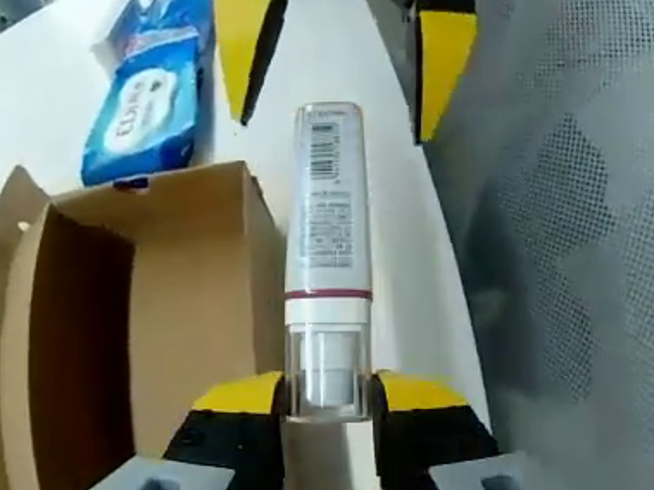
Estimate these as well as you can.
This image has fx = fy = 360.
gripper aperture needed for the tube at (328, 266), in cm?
2.7 cm
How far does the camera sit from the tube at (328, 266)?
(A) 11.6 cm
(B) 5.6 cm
(A)
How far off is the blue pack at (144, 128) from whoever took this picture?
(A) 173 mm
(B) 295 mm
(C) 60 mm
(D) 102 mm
(B)
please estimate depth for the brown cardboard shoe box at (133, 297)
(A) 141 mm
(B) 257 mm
(B)
